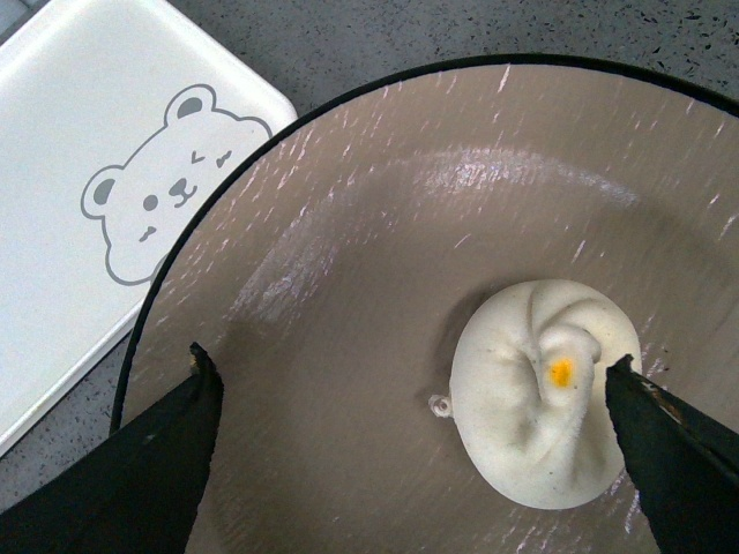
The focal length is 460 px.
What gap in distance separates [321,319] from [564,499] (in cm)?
9.5

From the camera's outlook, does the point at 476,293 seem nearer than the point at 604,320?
No

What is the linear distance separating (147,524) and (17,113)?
36.6 cm

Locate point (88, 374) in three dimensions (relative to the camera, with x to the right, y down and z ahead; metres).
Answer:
(-0.138, 0.044, 0.224)

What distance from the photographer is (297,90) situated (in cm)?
24.9

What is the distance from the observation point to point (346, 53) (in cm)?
24.5

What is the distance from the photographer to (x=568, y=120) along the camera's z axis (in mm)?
143

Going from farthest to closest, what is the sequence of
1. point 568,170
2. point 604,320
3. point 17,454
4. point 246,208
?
point 17,454, point 246,208, point 568,170, point 604,320

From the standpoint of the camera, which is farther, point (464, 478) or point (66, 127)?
point (66, 127)

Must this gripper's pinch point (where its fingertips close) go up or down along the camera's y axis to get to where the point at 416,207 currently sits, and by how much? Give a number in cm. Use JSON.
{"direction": "up", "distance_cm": 4.9}

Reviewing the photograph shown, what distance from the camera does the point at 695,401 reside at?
0.122 metres

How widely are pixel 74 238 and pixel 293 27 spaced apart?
0.175m

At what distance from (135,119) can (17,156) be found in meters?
0.096

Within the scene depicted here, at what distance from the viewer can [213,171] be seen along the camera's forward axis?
24.5 cm

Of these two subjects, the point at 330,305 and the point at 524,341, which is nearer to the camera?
the point at 524,341

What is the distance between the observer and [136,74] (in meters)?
0.296

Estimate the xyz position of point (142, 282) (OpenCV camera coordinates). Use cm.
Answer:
(-11.6, -0.1, 23.5)

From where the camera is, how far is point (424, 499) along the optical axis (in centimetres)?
14.2

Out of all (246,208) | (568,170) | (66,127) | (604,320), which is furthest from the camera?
(66,127)

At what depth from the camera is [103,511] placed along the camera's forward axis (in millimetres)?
61

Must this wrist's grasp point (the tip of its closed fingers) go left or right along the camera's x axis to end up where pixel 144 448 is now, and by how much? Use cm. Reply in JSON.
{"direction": "left", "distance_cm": 4.4}

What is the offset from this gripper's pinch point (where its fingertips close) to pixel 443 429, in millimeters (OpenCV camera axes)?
(15, 26, 46)

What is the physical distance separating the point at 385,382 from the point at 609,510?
7.4 cm

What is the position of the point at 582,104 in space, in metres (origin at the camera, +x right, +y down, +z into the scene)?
(0.065, -0.055, 0.139)

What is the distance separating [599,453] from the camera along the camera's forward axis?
0.111m

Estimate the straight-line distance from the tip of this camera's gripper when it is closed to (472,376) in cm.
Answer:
3.3

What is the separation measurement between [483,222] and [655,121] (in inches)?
2.25
